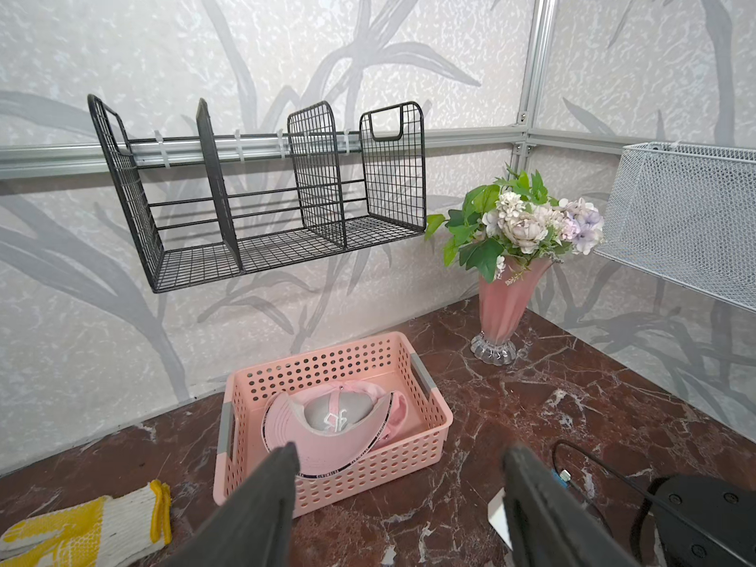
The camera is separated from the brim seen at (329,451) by 0.396 meters.
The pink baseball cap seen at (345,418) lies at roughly 0.474 meters from the camera.
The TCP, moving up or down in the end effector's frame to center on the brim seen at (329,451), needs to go 0.267 meters down.
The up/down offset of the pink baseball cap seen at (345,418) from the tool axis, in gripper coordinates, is 0.296 meters down.
